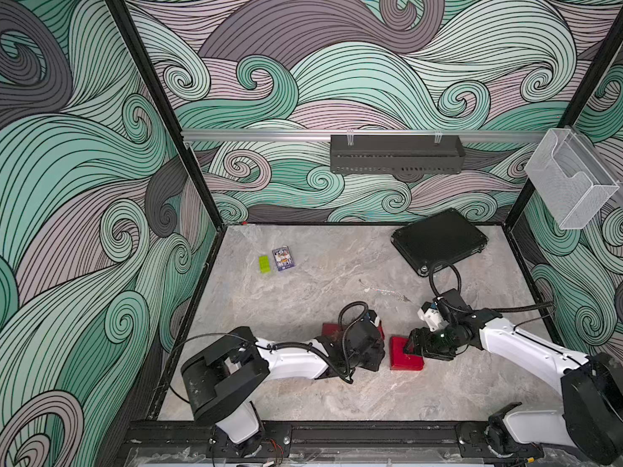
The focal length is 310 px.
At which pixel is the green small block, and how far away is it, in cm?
(265, 265), 108.7 cm
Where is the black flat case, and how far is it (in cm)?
(430, 252), 108.4 cm
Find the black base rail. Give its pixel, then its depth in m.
(466, 440), 0.733 m
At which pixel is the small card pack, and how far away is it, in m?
(283, 258), 1.104 m
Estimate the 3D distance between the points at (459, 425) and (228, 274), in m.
0.852
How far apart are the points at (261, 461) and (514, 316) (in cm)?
82.8
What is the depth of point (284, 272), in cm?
108.7
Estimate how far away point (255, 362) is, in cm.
45.7
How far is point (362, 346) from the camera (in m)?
0.685
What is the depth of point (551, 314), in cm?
102.8
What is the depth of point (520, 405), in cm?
66.1
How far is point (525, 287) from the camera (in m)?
1.053
